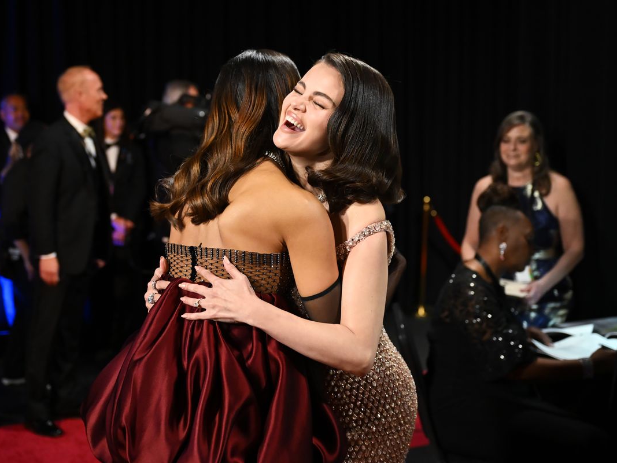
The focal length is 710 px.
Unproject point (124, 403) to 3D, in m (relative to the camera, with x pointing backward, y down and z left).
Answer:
(-1.40, 0.34, 0.36)

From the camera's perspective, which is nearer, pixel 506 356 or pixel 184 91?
pixel 506 356

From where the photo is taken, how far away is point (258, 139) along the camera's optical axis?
158 centimetres

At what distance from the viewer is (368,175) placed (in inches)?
61.0

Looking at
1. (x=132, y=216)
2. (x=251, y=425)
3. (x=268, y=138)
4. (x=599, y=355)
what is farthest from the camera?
(x=132, y=216)

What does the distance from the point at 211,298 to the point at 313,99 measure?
1.57ft

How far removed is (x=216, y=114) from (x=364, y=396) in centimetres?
72

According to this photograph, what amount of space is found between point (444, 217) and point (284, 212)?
5.27 metres

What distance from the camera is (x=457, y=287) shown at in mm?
2724

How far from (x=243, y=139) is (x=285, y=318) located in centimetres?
41

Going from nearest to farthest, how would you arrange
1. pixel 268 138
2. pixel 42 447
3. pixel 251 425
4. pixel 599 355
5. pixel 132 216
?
pixel 251 425, pixel 268 138, pixel 599 355, pixel 42 447, pixel 132 216

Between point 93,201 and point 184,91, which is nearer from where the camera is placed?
point 93,201

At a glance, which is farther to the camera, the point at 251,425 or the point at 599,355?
the point at 599,355

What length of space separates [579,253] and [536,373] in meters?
1.61

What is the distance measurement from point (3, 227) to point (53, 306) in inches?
29.0

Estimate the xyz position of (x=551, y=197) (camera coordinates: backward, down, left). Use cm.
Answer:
(-409, -19, -139)

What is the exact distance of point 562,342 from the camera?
2.81m

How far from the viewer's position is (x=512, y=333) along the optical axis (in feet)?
8.61

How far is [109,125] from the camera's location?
15.5 feet

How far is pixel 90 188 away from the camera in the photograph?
3683 mm

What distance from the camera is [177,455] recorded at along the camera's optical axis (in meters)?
1.33

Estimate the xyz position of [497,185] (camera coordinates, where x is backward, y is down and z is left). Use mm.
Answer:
(-4237, -272, -1117)

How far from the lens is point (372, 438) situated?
1652 millimetres
